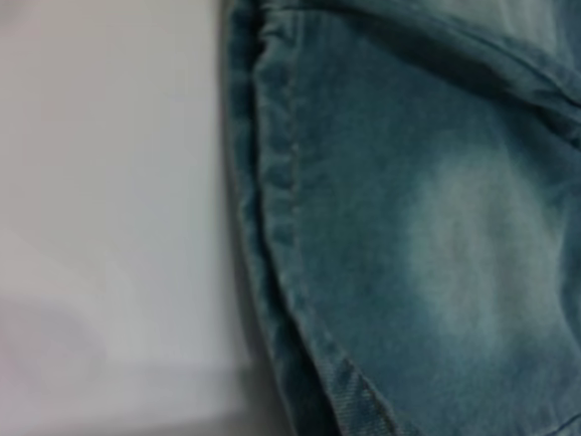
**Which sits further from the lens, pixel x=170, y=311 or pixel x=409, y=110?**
pixel x=409, y=110

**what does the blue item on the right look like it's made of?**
it looks like it's made of denim.

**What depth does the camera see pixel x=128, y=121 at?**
about 152 mm

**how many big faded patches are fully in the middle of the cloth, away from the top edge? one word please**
one

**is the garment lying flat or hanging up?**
lying flat

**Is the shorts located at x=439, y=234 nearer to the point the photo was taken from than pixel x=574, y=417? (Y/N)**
Y

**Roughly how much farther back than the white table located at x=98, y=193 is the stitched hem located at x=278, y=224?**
about 34 mm

